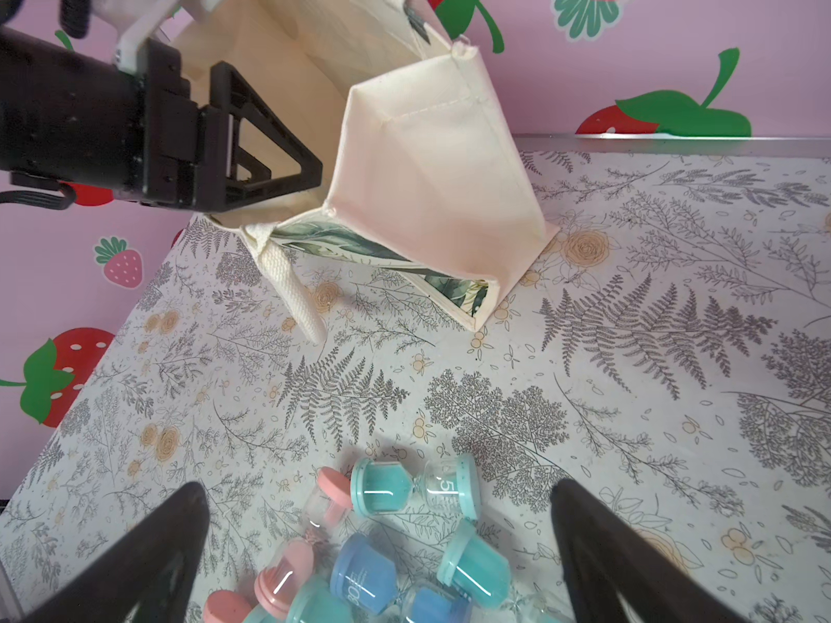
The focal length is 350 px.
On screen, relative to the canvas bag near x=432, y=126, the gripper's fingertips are lower.
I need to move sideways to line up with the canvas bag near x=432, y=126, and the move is 1.2 inches to the right.
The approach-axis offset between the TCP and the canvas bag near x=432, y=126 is 6.2 inches.
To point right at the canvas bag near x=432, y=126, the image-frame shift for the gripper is up.
